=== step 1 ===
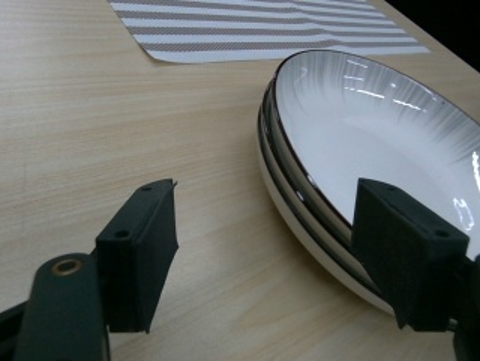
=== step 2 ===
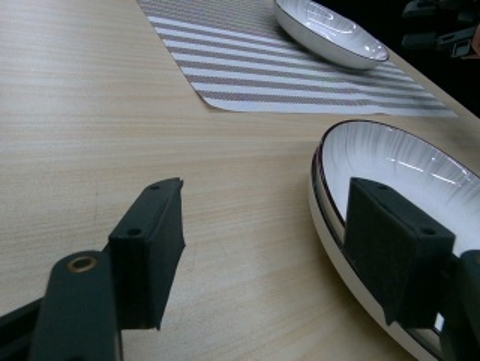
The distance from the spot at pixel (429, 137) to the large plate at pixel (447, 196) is six inches.
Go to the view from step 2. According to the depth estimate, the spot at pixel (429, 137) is fifteen inches from the camera.
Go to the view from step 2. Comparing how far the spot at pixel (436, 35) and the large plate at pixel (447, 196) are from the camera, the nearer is the large plate at pixel (447, 196).
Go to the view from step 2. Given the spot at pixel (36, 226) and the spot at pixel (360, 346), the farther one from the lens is the spot at pixel (360, 346).
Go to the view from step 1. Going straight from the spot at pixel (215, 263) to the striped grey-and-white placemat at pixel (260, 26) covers ten inches.
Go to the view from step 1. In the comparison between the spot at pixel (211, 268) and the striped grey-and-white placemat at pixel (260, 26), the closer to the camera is the spot at pixel (211, 268).
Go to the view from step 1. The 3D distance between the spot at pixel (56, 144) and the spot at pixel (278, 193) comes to four inches.
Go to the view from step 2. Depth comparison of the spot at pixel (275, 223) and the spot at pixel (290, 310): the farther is the spot at pixel (275, 223).
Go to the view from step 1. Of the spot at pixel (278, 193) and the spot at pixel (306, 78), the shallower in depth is the spot at pixel (278, 193).
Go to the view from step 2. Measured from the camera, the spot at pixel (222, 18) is fifteen inches away.
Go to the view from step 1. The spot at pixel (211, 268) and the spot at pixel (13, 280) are three inches apart.
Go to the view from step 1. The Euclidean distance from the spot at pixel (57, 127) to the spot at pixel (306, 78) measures six inches.
